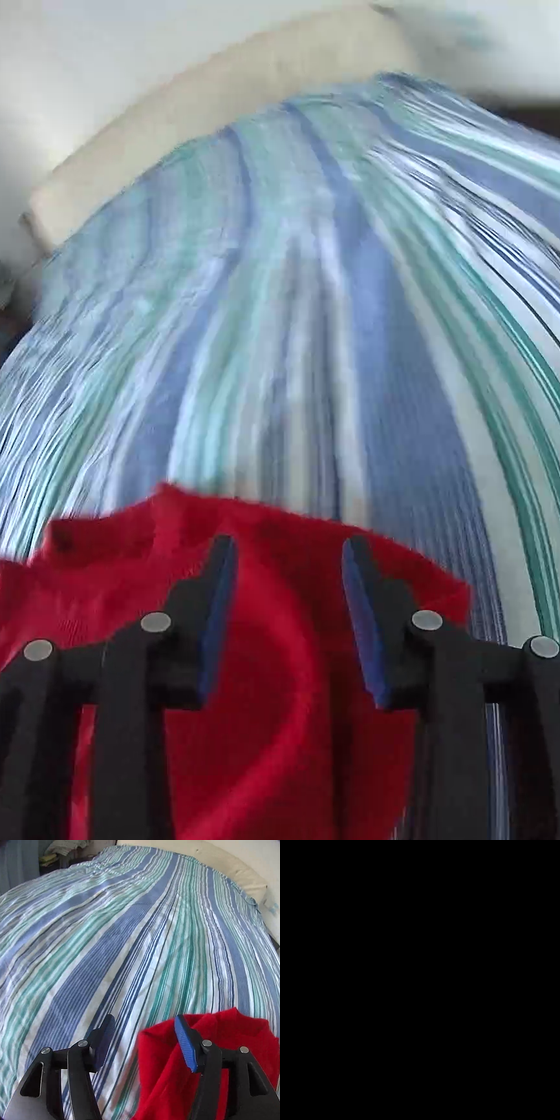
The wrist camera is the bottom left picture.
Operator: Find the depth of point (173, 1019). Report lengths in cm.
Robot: Approx. 17.1 centimeters.
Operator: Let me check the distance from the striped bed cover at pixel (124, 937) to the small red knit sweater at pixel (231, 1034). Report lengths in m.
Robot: Approx. 0.272 meters.
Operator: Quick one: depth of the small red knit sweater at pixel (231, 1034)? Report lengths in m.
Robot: Approx. 0.169 meters.
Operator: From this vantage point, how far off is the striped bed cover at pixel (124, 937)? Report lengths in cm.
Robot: Approx. 26.1 centimeters.
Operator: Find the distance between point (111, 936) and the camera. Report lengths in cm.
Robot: Approx. 25.5 centimeters.
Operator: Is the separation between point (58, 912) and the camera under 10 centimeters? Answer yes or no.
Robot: No.
